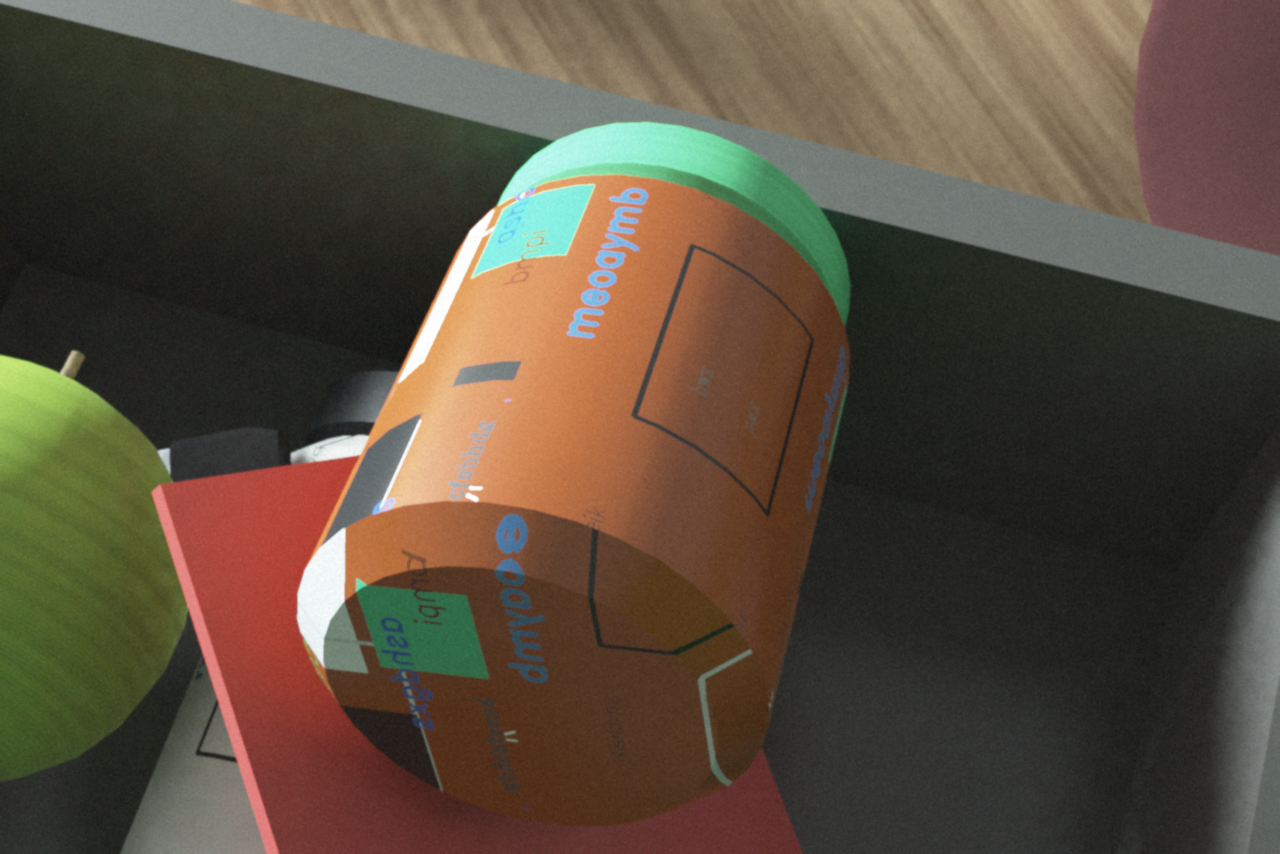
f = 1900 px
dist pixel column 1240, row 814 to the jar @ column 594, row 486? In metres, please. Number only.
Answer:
0.115
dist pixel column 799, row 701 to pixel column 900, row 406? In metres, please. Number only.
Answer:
0.070
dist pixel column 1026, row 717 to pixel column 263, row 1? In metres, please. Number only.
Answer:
0.260
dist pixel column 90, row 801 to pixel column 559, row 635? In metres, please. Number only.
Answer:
0.190
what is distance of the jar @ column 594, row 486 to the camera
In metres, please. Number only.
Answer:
0.250
